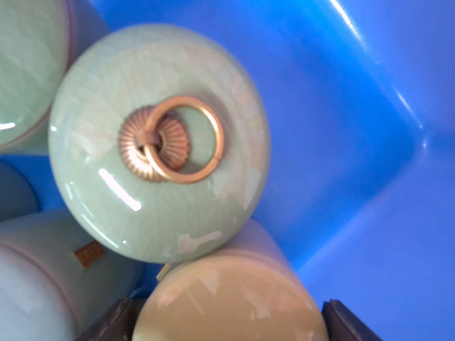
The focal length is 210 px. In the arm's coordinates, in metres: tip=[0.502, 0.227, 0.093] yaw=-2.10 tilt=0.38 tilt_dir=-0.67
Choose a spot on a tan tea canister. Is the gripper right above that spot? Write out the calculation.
Tan tea canister: at (227, 330)
Spot straight below the gripper: (233, 313)
Gap right in the picture ≈ -0.004 m
Gap up in the picture ≈ 0.011 m (as if seen from straight overhead; perspective puts the point's pixel below the landing spot)
Picture right, in the arm's axes = (cos(yaw), sin(yaw)) = (cos(-2.10), sin(-2.10)) = (-0.505, -0.863)
Picture up, in the arm's axes = (-sin(yaw), cos(yaw)) = (0.863, -0.505)
Move = gap right × picture right + gap up × picture up = -0.004 × (-0.505, -0.863) + 0.011 × (0.863, -0.505) = (0.012, -0.002) m
New position = tip + move = (0.502, 0.227) + (0.012, -0.002) = (0.514, 0.225) m
Length of the move = √(0.012² + (-0.002)²) = 0.012 m
Lined up (within 0.02 m)? 0.012 < 0.02, so yes
